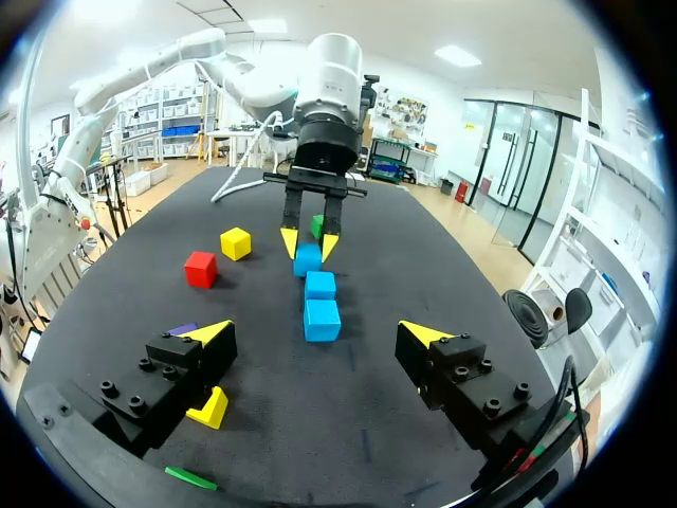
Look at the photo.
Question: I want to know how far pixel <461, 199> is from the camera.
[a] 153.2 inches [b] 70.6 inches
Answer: [a] 153.2 inches

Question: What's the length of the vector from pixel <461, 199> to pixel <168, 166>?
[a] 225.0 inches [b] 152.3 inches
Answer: [a] 225.0 inches

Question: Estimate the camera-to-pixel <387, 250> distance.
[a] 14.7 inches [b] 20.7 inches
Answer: [a] 14.7 inches

